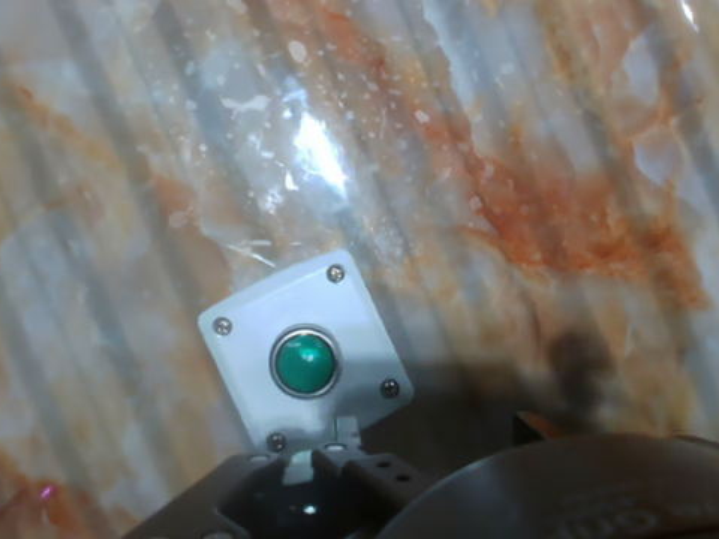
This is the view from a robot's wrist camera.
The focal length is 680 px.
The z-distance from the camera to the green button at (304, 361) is 268 millimetres.
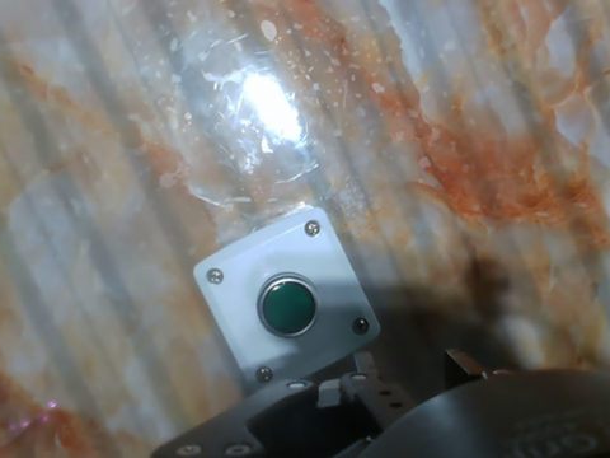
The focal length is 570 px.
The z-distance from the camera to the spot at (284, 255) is 272 millimetres.
